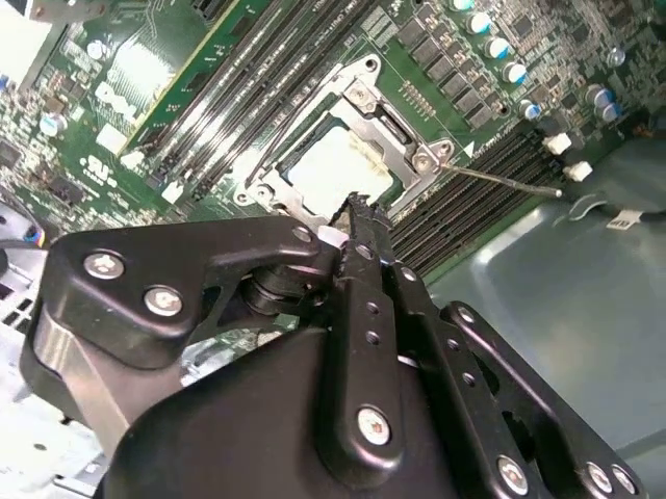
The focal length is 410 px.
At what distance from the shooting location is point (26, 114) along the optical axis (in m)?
0.199

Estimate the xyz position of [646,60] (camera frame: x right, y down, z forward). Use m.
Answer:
(0.145, -0.086, 0.188)

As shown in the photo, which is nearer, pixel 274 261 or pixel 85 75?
pixel 274 261

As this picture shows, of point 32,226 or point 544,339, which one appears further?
point 32,226

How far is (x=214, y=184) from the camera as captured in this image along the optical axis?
217mm

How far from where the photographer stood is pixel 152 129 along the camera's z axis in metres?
0.181

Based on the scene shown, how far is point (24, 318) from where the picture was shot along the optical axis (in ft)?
0.844

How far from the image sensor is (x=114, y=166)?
21.4cm

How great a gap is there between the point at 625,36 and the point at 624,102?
30mm

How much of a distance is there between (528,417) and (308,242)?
0.068 metres

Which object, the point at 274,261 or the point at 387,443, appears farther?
the point at 274,261

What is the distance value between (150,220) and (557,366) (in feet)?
0.701

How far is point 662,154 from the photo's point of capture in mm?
188

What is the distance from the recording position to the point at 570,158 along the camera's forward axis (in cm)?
19.4

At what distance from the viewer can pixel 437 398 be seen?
0.265ft

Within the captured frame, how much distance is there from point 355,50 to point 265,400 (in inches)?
6.53

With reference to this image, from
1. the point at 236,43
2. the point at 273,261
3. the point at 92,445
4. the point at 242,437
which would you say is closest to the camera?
the point at 242,437

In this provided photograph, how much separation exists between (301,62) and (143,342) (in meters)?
0.158

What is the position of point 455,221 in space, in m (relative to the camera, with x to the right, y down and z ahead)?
(0.069, -0.014, 0.230)

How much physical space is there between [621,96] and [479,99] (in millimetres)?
71

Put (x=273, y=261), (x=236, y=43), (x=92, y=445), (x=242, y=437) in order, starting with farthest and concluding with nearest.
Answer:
(x=92, y=445) > (x=236, y=43) > (x=273, y=261) > (x=242, y=437)

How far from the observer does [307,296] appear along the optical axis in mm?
113

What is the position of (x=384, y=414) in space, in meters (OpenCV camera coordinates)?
(0.008, 0.026, 0.065)
